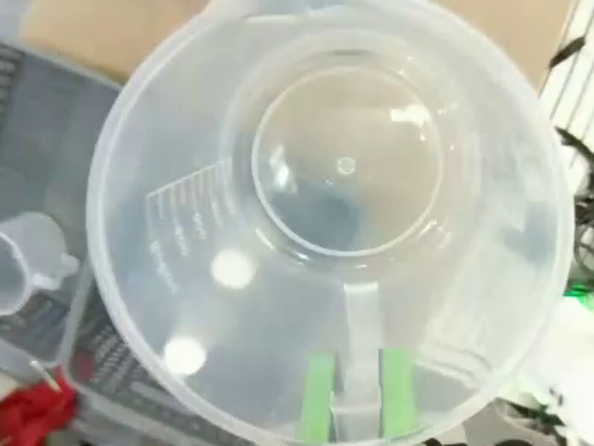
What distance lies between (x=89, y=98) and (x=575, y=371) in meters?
0.67

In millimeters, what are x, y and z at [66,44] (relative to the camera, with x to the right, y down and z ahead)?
(-273, -212, 582)

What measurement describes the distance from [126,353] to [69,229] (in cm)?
16.6

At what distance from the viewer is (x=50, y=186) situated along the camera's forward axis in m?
0.61

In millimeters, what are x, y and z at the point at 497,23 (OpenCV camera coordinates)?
(225, -227, 559)

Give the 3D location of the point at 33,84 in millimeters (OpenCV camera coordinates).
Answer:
(-317, -167, 588)

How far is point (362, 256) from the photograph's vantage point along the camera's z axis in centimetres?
19.1

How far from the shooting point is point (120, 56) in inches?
23.01

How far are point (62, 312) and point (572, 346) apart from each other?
0.66m

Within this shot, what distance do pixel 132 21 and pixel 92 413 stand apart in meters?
1.39

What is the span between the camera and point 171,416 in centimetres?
55.8

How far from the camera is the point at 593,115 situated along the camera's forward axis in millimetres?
705

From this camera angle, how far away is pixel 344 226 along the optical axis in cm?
19.1

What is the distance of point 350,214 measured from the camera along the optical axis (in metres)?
0.19

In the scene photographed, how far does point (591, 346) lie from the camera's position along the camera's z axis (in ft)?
2.02

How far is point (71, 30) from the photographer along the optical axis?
57.9 cm
